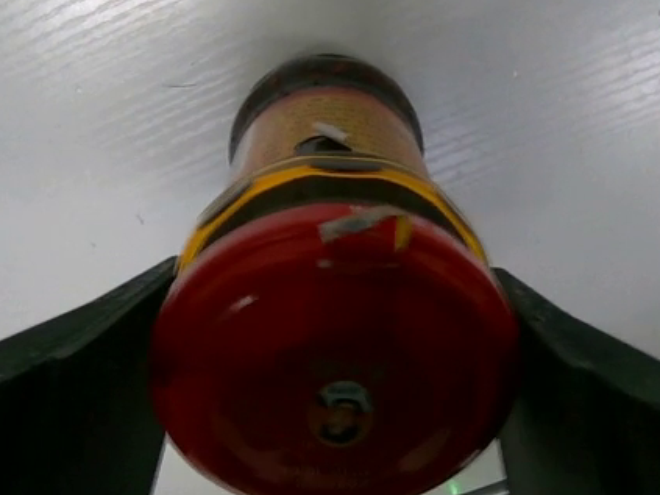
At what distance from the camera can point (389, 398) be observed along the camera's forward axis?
10.5 cm

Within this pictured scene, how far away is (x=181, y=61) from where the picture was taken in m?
0.210

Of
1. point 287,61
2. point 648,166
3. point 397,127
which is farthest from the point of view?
point 648,166

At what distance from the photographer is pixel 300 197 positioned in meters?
0.109

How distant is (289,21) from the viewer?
0.204 m

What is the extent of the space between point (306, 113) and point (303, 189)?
5.9cm

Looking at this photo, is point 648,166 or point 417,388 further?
point 648,166

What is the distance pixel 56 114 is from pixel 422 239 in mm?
172

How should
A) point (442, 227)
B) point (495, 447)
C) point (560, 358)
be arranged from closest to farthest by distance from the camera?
point (560, 358) → point (442, 227) → point (495, 447)

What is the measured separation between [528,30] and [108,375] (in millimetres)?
176

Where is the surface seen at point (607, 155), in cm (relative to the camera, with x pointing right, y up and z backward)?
(10.8, 3.6, -23.1)

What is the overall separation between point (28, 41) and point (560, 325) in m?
0.194

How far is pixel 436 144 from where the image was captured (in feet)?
0.745

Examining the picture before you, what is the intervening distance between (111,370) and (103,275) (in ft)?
0.512

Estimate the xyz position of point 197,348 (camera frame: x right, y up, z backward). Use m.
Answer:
(-0.021, -0.016, -0.102)

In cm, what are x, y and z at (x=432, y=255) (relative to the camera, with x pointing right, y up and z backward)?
(1.6, -0.1, -9.6)

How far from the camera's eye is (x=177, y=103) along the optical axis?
21.8cm

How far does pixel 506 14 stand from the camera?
0.204 metres

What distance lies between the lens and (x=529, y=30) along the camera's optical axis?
207mm

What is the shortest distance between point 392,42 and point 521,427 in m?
0.142

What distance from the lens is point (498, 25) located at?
206 millimetres

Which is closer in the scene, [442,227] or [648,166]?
[442,227]

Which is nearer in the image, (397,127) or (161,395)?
(161,395)
